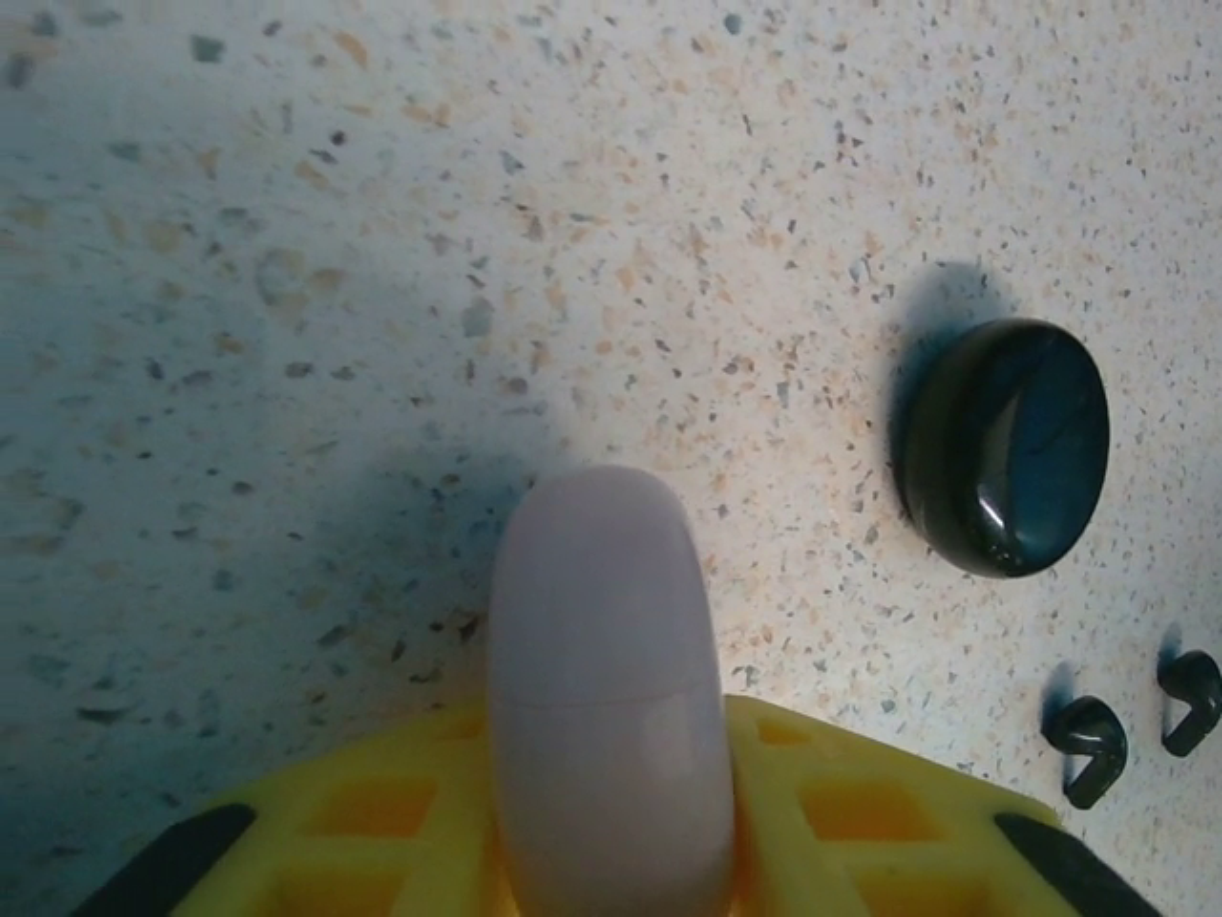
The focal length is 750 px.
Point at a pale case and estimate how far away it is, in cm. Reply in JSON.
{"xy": [608, 669], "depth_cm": 5.8}
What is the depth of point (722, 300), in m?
0.115
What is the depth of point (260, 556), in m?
0.081
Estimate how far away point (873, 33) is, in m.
0.130
